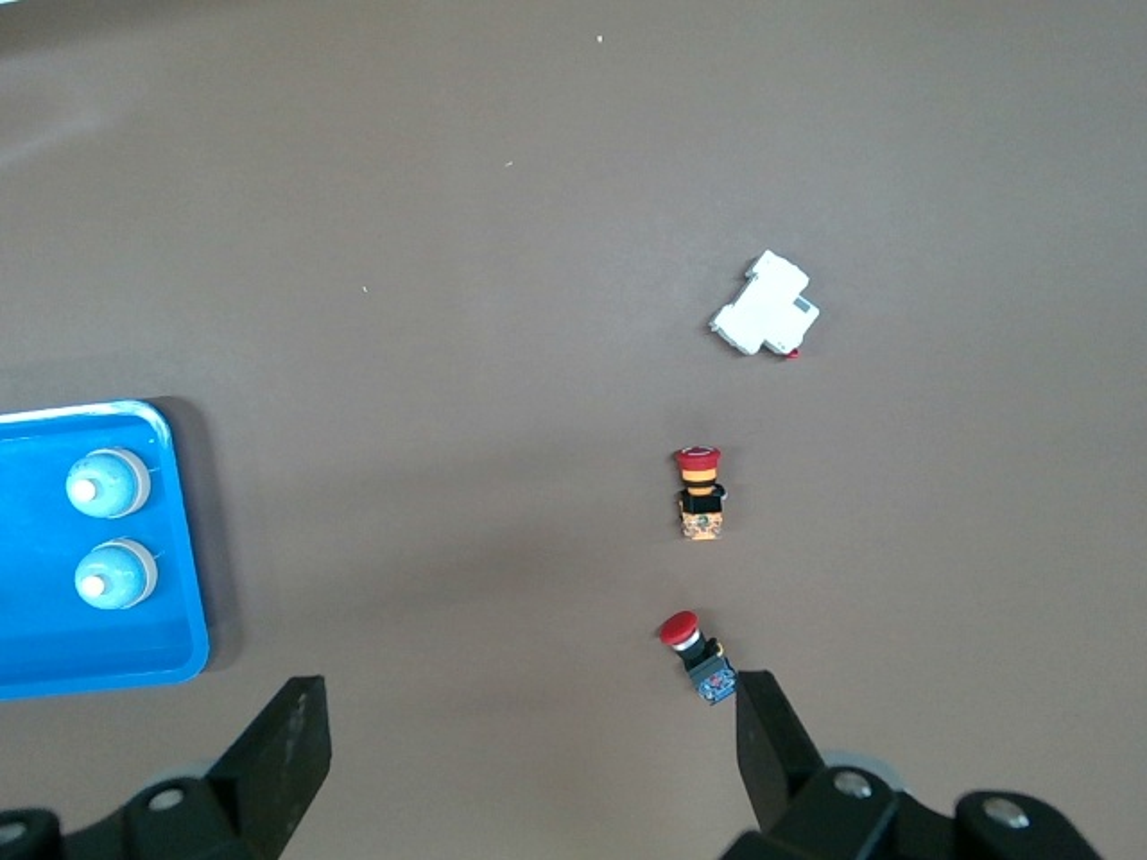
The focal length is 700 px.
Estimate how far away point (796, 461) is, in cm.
61.5
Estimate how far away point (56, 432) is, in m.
0.64
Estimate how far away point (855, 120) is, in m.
0.58
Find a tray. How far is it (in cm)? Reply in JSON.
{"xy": [61, 645], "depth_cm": 66.7}
